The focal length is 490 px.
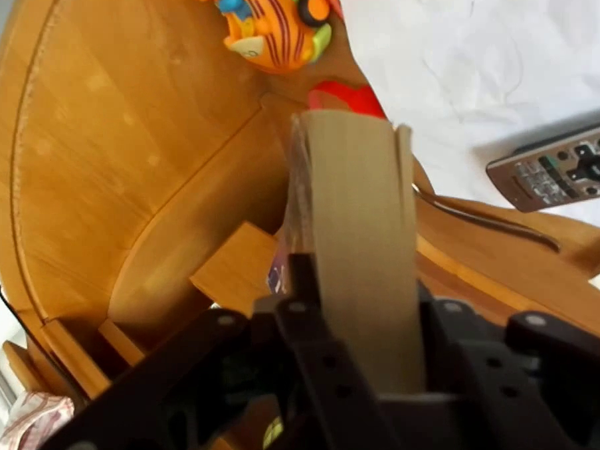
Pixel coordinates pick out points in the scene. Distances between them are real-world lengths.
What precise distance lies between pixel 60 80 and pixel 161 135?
12.2cm

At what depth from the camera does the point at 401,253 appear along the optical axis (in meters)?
0.148

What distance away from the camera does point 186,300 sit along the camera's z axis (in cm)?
60.7

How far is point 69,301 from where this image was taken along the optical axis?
1.620 feet

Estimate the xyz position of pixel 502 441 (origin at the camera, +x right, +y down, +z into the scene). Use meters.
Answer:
(0.031, 0.033, 0.077)

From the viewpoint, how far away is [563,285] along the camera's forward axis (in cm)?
48.5

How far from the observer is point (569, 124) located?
337 millimetres

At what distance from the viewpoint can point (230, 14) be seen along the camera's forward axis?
0.424m

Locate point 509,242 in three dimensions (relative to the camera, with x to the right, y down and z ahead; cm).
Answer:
(19.9, 1.7, 48.7)

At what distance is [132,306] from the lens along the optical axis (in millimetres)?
555

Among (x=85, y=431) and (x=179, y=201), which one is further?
(x=179, y=201)

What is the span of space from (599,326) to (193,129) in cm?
45.1

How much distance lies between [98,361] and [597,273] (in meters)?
0.478

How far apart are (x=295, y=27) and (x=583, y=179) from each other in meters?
0.241

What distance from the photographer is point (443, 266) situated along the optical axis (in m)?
0.607

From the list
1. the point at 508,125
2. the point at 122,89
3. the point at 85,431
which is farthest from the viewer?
the point at 122,89

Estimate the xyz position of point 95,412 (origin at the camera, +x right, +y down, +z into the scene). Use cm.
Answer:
(-3.7, 3.4, 8.5)

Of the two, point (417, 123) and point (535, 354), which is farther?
point (417, 123)

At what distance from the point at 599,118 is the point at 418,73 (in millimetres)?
125

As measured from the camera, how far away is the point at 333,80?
473 mm

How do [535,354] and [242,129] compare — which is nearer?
[535,354]

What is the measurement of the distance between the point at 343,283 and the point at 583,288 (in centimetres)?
40.8

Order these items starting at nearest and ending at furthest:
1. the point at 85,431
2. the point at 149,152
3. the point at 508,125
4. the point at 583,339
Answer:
the point at 85,431 < the point at 583,339 < the point at 508,125 < the point at 149,152
